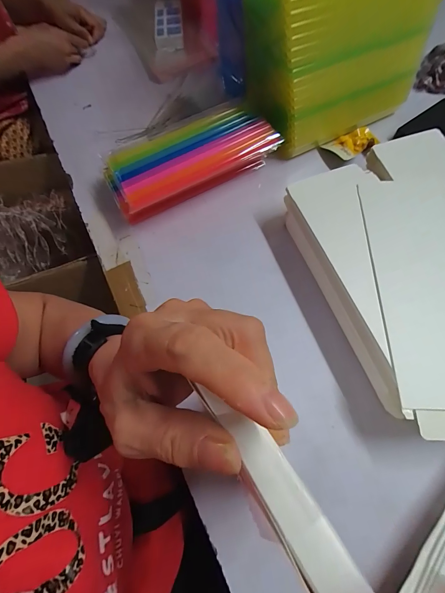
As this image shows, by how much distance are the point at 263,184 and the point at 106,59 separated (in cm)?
53.0

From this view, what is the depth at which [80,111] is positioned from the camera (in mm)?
627

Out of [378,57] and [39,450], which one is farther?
[378,57]

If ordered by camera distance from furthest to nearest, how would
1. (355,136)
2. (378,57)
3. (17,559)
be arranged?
(355,136) > (378,57) > (17,559)

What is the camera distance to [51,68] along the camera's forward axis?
626 mm

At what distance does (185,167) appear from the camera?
0.449 meters

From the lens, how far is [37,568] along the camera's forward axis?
0.613 ft

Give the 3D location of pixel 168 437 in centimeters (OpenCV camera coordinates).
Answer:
(-2.2, 5.7, 12.6)

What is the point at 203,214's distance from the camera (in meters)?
0.499

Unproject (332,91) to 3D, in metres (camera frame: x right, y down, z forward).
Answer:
(0.183, -0.343, 0.444)

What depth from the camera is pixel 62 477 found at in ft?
0.684

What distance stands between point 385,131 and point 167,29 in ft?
1.914

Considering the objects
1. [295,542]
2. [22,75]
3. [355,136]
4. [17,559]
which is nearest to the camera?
[295,542]

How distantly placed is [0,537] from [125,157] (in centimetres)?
44.8

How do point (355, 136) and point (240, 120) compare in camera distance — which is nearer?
point (240, 120)

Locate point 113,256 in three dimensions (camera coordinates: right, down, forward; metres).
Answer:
(-0.177, -0.069, 0.479)

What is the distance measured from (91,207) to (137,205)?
119 mm

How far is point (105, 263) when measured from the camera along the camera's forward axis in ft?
1.563

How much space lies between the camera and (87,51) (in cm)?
68.2

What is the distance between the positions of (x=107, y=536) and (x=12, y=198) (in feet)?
2.319

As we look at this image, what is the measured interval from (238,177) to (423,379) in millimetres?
432

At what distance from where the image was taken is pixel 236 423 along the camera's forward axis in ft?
0.396
